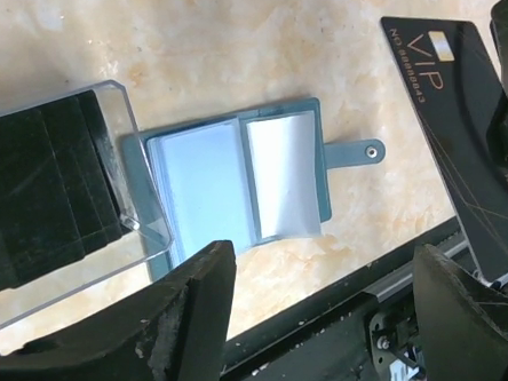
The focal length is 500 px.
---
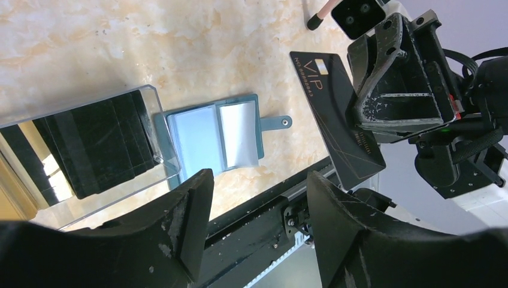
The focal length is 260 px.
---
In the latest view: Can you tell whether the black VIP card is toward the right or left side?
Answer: Right
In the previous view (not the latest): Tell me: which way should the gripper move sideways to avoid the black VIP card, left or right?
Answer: Left
